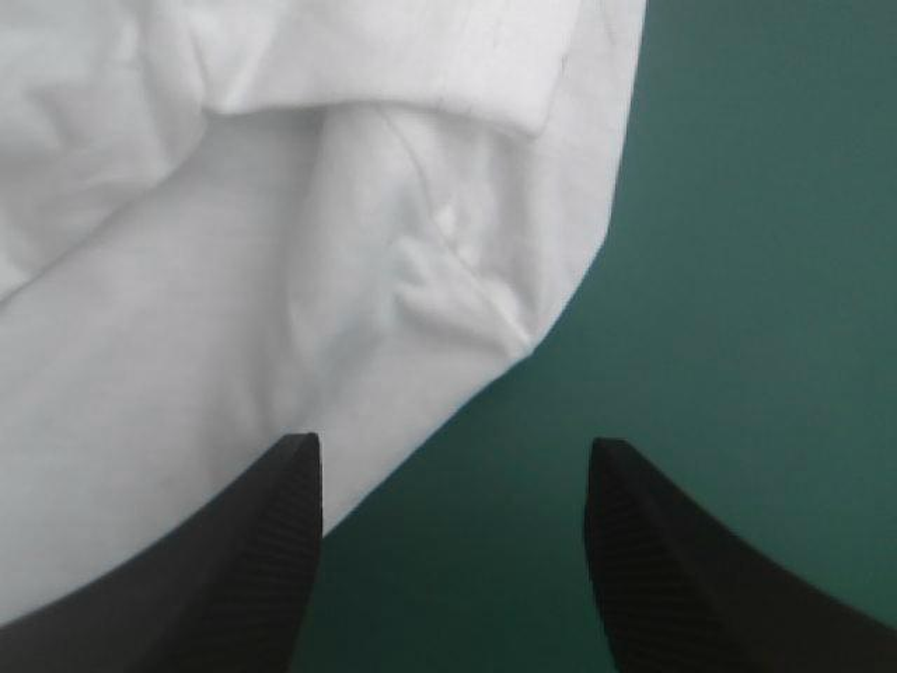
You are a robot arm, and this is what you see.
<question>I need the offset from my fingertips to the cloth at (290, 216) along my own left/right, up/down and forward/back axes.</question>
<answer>1.4 inches left, 1.5 inches up and 1.8 inches forward to reach the cloth at (290, 216).</answer>
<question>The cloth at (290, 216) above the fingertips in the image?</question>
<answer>Yes.</answer>
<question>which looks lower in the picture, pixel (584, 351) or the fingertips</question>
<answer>The fingertips are lower in the picture.</answer>
